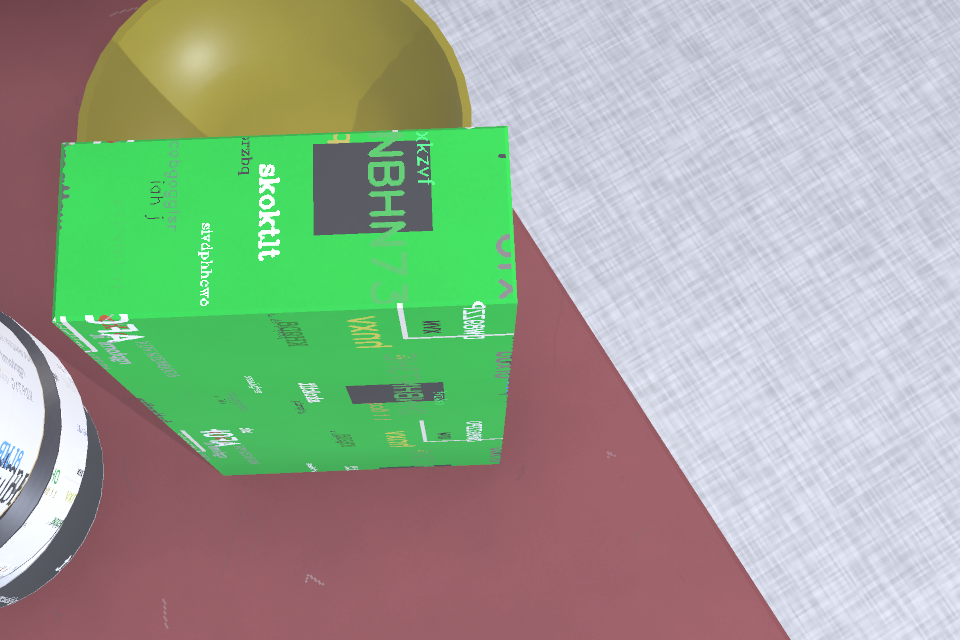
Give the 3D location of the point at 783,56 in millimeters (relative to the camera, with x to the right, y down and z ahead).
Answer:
(358, -311, 1510)

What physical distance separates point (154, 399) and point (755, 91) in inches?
50.44

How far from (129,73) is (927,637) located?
3.728ft

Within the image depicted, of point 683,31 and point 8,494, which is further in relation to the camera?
point 683,31

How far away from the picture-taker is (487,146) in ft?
0.852

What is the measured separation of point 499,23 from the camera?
4.989 ft

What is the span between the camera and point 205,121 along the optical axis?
0.453 m

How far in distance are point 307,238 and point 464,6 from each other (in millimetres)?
1323

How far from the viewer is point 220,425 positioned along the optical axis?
0.347 meters

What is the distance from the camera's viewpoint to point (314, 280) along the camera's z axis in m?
0.251

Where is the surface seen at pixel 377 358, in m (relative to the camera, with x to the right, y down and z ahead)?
(-0.023, 0.009, 0.287)

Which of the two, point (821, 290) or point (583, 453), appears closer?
point (583, 453)

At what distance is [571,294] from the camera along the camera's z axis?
142.5 centimetres

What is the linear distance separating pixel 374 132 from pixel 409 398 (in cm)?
8.7

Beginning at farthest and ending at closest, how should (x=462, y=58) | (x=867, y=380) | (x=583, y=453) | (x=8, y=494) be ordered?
(x=462, y=58) > (x=867, y=380) > (x=583, y=453) > (x=8, y=494)

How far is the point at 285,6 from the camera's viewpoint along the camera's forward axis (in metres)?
0.449

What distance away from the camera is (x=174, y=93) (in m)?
0.448

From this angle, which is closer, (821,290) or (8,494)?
(8,494)

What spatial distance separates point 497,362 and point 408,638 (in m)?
0.147

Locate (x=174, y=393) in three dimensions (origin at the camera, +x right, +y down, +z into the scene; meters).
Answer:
(-0.074, 0.018, 0.310)

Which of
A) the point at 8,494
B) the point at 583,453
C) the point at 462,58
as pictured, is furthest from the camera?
the point at 462,58

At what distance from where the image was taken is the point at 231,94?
0.456 metres

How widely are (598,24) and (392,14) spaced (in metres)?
1.123
